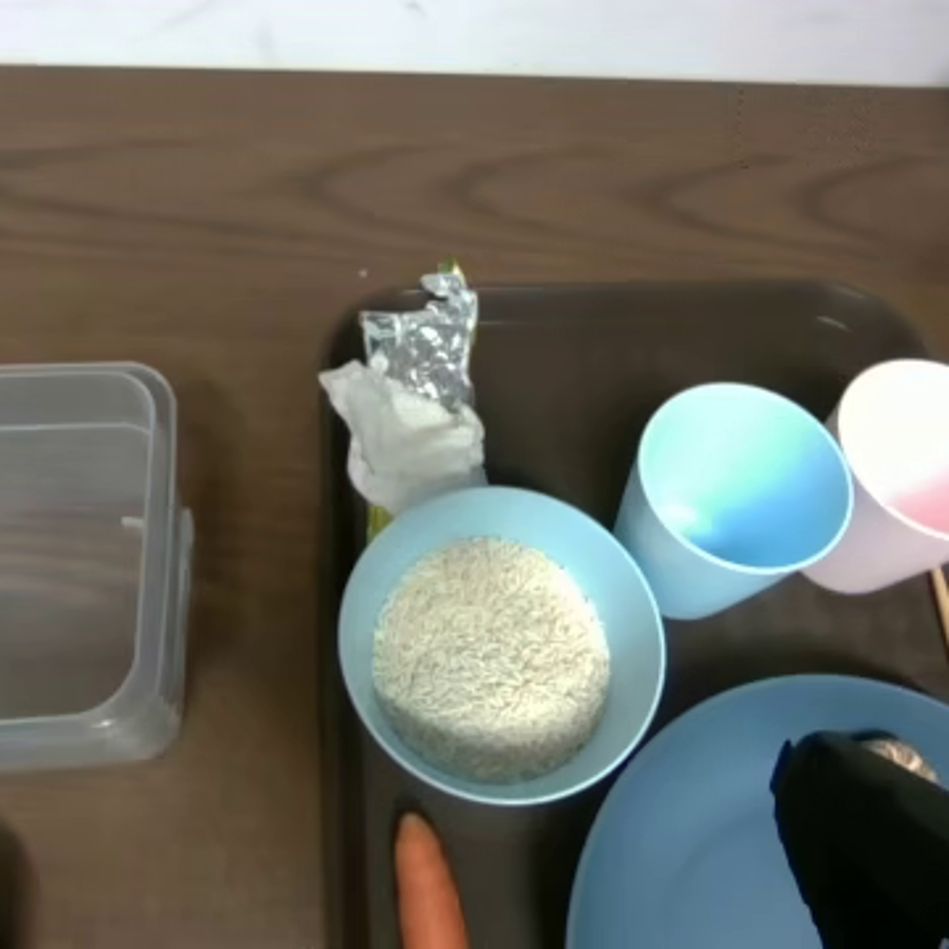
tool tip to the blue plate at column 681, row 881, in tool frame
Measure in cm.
11.1 right; 20.1 down; 14.6 forward

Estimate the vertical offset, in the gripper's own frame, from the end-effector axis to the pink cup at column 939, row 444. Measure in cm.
6.6 down

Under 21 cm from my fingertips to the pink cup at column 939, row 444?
no

